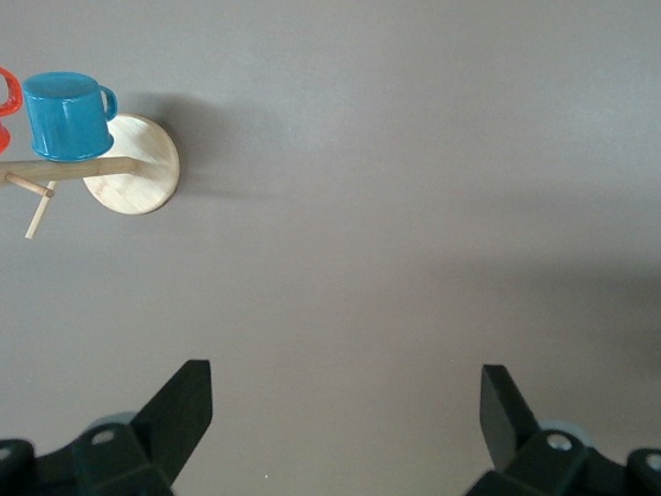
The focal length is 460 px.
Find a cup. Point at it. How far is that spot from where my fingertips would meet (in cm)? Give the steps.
Where the fingertips would meet: pixel (346, 390), depth ≈ 16.4 cm
Cup: pixel (70, 114), depth ≈ 44.4 cm
Ahead = object depth - fingertip depth = 44.4 - 16.4 = 28.0 cm
Right of the fingertips ≈ -28.7 cm
Down from the fingertips ≈ -16.3 cm
Total distance = sqrt(ahead^2 + right^2 + down^2) = sqrt(28.0^2 + (-28.7)^2 + (-16.3)^2) = 43.3 cm
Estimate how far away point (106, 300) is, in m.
0.636
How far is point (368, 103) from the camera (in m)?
0.577
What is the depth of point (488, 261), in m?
0.601
